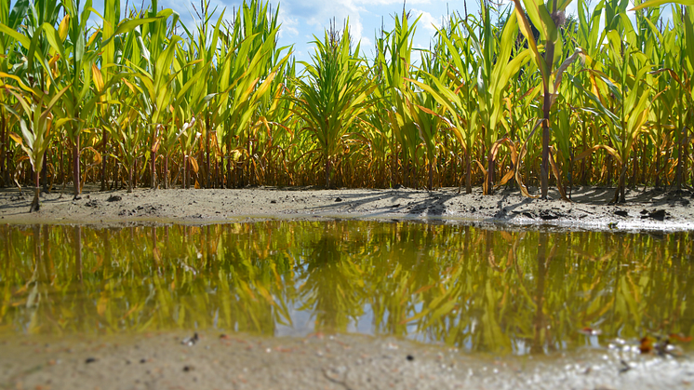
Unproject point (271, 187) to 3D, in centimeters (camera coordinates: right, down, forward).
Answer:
(-72, -7, 388)

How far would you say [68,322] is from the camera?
681 millimetres

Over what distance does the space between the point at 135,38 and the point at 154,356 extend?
262cm

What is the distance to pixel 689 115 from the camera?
242 centimetres

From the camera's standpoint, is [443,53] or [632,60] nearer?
[632,60]

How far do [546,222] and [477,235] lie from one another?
2.00 feet

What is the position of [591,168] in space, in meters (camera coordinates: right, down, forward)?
(2.38, -0.26, 4.00)

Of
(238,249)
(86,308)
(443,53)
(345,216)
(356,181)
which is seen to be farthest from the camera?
(356,181)

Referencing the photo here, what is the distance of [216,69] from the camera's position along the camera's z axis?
3.26 m

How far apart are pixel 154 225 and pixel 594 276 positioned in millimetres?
1677

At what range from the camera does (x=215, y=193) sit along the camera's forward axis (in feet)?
8.68

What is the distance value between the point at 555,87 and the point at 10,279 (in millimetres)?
2342

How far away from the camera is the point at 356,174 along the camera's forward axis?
492 centimetres

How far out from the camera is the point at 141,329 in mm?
664

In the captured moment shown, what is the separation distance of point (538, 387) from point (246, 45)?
120 inches

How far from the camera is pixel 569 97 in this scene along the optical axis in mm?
3211

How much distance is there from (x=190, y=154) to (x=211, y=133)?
0.22 m

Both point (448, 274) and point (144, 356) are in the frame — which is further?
point (448, 274)

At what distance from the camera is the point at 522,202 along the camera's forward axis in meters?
2.36

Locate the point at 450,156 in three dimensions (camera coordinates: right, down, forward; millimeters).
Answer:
(1041, -383, 4121)

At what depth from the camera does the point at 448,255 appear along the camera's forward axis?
1.25 metres

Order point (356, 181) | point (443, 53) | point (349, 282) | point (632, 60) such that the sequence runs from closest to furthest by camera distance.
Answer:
1. point (349, 282)
2. point (632, 60)
3. point (443, 53)
4. point (356, 181)

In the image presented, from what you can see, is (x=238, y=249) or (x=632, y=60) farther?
(x=632, y=60)
